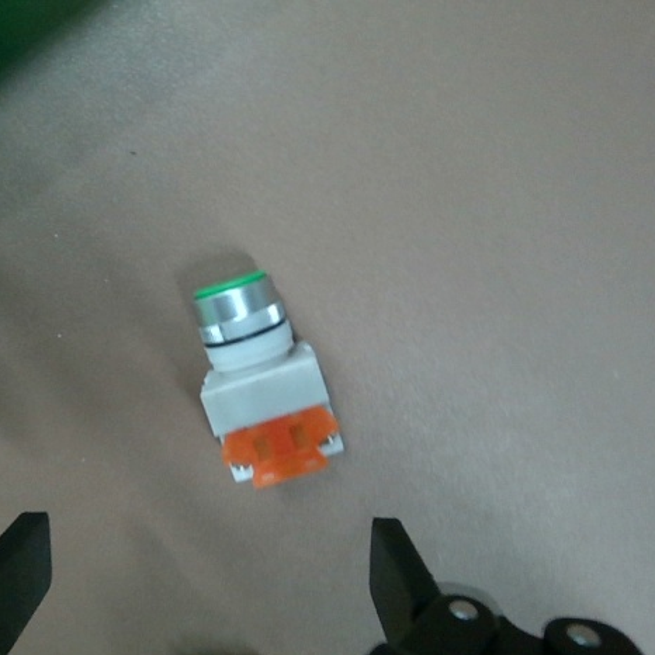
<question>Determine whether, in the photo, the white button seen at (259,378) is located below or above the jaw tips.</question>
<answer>above</answer>
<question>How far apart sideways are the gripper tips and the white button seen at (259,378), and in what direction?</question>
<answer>right: 1.4 centimeters</answer>
